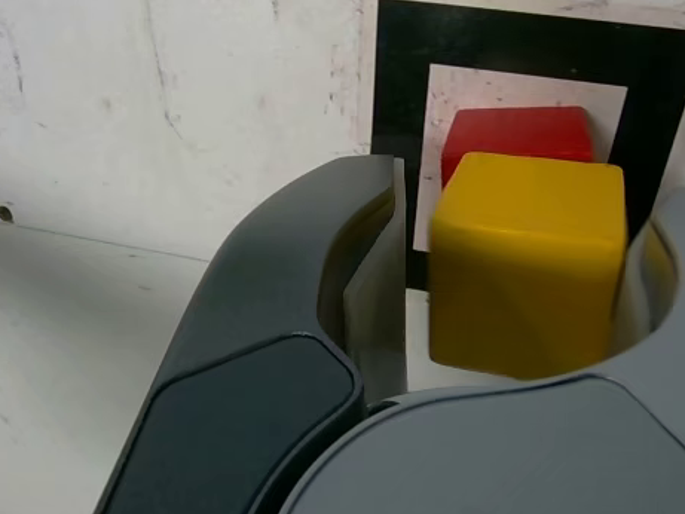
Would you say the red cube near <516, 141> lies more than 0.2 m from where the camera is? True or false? false
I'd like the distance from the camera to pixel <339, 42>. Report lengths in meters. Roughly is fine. about 0.18 m
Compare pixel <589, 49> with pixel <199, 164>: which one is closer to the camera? pixel <589, 49>
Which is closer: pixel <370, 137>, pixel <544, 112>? pixel <544, 112>
